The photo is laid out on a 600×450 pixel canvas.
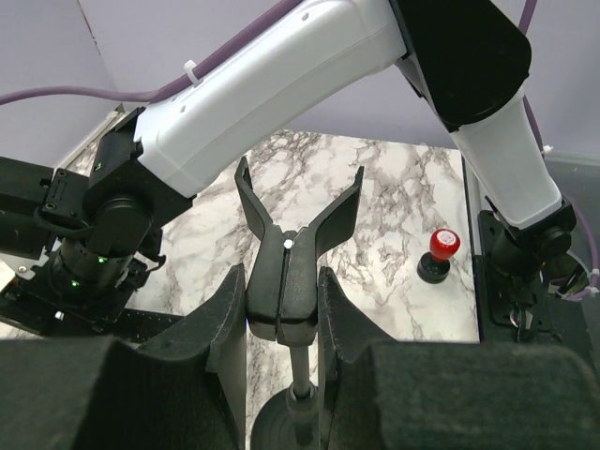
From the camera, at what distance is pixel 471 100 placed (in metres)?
0.240

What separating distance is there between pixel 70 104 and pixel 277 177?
43.2 cm

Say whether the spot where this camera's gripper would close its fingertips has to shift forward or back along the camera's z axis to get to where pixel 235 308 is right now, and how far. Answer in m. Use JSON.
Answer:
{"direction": "back", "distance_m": 0.050}

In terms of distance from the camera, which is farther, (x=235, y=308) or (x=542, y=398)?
(x=235, y=308)

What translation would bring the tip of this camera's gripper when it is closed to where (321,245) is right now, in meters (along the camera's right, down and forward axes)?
(0.014, -0.012, 0.005)

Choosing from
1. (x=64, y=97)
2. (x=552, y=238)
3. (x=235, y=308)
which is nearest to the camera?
(x=235, y=308)

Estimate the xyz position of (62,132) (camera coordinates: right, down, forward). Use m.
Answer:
(-0.458, -0.184, 0.691)

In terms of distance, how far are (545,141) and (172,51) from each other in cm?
72.8

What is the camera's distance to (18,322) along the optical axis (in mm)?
330

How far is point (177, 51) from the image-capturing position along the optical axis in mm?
707

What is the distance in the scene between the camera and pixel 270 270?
5.29 inches

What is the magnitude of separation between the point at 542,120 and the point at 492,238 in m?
0.278

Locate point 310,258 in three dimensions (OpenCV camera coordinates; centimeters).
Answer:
(0.3, 1.1, 13.7)

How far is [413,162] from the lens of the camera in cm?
67.2

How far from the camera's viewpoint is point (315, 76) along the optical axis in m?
0.227

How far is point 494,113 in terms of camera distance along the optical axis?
0.273 meters

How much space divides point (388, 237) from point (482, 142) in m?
0.274

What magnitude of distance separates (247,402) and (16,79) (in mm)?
621

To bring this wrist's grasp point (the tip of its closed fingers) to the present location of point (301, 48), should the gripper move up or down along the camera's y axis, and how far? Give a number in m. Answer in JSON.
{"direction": "up", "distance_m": 0.124}

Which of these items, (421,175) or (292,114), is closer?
(292,114)

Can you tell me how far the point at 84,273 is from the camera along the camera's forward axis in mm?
311

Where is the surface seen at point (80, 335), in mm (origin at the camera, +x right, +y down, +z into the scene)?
(-222, 105, 363)

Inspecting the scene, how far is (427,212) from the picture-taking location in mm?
588

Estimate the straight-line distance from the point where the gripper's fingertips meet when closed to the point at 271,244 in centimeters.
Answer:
1.6

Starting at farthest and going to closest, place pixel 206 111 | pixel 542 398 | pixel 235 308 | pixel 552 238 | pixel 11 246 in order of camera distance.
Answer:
pixel 552 238, pixel 11 246, pixel 206 111, pixel 235 308, pixel 542 398

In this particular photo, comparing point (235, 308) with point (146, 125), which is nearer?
point (235, 308)

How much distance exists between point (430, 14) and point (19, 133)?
0.684 m
